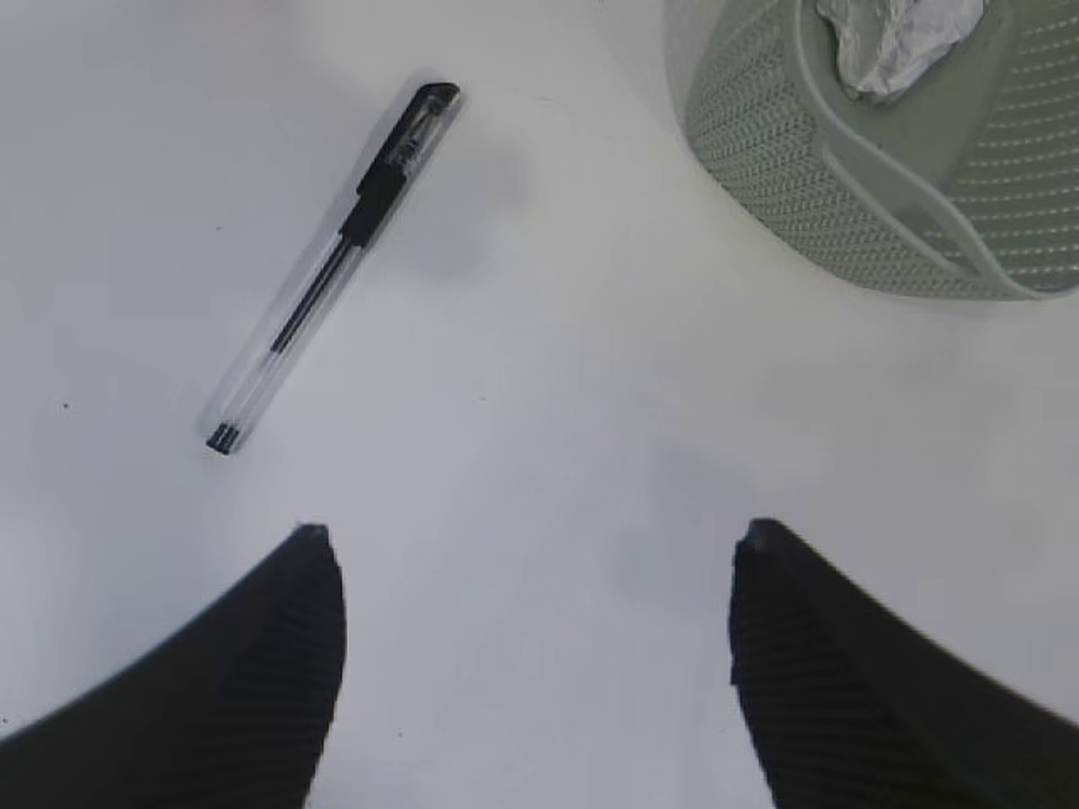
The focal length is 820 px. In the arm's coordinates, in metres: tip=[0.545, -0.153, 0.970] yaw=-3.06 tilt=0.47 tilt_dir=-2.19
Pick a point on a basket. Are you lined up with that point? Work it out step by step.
Basket: pixel (843, 186)
Spot straight below the gripper: (365, 408)
Offset right in the picture ≈ 0.145 m
Offset up in the picture ≈ 0.074 m
Picture right, in the arm's axes = (cos(yaw), sin(yaw)) = (cos(-3.06), sin(-3.06)) = (-0.997, -0.082)
Picture up, in the arm's axes = (-sin(yaw), cos(yaw)) = (0.082, -0.997)
Move = offset right * picture right + offset up * picture up = 0.145 * (-0.997, -0.082) + 0.074 * (0.082, -0.997) = (-0.138, -0.086) m
Goal = tip + move = (0.545, -0.153) + (-0.138, -0.086) = (0.407, -0.239) m
Length of the move = sqrt((-0.138)^2 + (-0.086)^2) = 0.163 m
Lined up (within 0.02 m)? 0.163 >= 0.02, so no
